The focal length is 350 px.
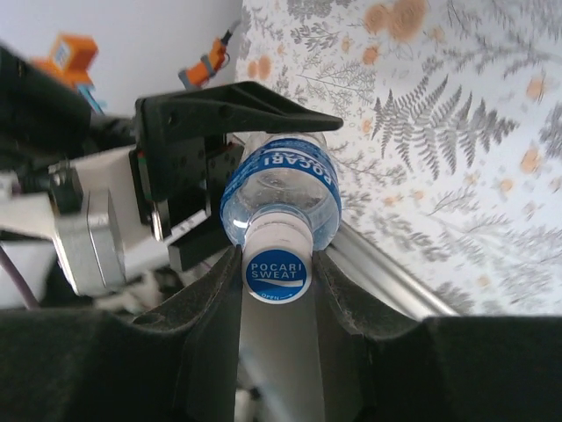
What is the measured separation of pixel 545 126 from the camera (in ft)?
0.899

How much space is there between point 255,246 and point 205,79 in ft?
2.187

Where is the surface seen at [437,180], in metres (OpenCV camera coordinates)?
(0.161, -0.030, 0.358)

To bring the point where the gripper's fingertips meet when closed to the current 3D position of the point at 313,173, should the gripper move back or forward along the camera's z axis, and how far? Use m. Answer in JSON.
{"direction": "forward", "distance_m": 0.027}

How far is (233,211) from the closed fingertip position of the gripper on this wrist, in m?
0.042

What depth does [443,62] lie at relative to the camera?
1.098 ft

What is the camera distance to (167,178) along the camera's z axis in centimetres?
20.7

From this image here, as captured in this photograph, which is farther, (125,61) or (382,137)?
(125,61)

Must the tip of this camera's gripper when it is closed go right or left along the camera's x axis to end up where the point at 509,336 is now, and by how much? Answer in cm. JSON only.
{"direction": "right", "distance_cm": 2.4}

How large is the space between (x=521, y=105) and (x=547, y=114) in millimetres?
21

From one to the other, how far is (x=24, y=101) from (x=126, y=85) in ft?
1.618

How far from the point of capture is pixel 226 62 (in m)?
0.726

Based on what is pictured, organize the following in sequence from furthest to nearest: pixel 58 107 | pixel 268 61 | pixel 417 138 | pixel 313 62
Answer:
pixel 268 61
pixel 313 62
pixel 417 138
pixel 58 107

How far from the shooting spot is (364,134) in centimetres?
42.9

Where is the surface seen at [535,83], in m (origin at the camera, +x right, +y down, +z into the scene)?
(0.203, -0.102, 0.275)

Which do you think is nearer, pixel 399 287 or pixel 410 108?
pixel 410 108

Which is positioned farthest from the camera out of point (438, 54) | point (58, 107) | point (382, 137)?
point (382, 137)

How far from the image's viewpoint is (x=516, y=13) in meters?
0.279

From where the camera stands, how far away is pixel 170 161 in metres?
0.206

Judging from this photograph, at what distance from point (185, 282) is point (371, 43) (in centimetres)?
95.9

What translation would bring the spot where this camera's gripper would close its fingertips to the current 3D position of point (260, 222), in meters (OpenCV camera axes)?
(-0.008, -0.013, 0.001)

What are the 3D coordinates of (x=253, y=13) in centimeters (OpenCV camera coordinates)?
(-5.1, -33.9, 59.4)

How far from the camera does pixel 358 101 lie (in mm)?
429

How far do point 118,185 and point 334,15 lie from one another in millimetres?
378

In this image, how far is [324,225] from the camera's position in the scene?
7.08 inches

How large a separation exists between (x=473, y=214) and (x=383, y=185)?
11.2cm

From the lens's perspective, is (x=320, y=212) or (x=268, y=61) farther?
(x=268, y=61)
